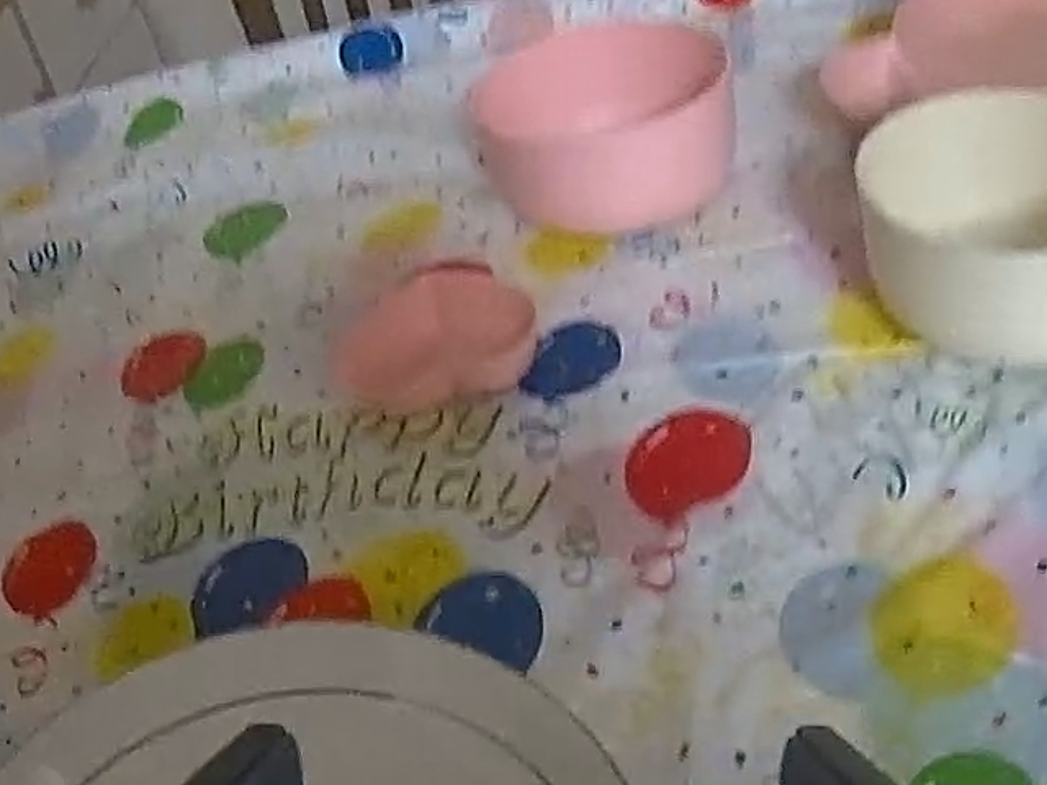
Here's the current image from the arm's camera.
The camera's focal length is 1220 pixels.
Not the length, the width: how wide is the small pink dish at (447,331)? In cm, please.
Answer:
7.9 cm
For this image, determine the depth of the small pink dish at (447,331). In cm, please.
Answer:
45.2 cm
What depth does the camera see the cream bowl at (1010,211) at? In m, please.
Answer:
0.440 m
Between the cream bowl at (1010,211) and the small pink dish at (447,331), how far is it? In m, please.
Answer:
0.221 m
